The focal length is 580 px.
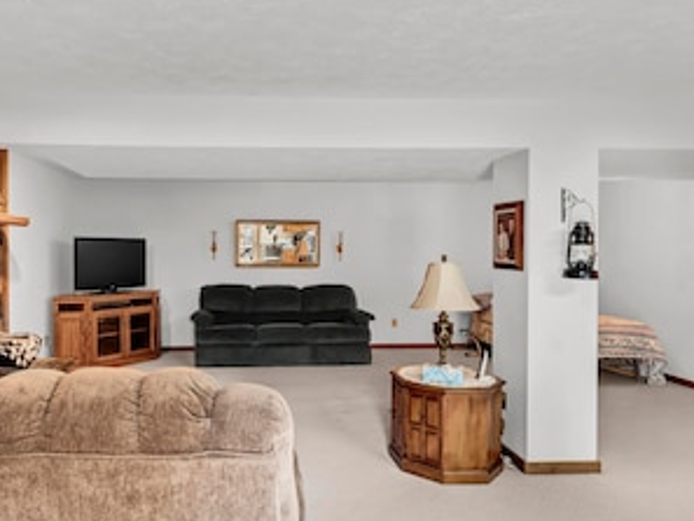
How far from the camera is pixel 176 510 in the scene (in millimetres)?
1408

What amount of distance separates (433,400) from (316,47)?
2.14 metres

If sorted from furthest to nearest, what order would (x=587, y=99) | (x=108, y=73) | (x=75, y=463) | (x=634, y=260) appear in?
1. (x=634, y=260)
2. (x=587, y=99)
3. (x=108, y=73)
4. (x=75, y=463)

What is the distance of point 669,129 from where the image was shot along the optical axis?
378 cm

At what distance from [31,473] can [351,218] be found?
21.8ft

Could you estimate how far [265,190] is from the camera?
7.59 metres

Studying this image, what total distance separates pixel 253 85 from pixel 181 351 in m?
4.97

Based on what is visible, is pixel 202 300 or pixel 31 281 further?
pixel 202 300

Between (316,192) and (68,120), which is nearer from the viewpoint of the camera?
(68,120)

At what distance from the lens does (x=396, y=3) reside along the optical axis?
6.95 ft

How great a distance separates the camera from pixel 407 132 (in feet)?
11.5

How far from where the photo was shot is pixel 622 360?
6.55 metres

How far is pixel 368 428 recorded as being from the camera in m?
4.46

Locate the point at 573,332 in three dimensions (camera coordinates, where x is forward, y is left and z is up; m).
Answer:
(3.76, -1.33, -0.44)

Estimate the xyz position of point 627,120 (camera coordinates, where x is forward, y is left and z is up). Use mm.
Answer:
(3748, -1627, 843)

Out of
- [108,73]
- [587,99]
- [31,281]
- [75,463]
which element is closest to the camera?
[75,463]

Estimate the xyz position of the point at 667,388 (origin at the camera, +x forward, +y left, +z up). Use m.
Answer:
(6.09, -2.99, -1.23)

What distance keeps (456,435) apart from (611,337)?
3.33 metres

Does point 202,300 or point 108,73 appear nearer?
point 108,73

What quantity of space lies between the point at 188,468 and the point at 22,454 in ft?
1.35

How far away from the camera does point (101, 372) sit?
1.45 m

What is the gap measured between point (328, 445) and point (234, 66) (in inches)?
103

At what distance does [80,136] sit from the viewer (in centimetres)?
309
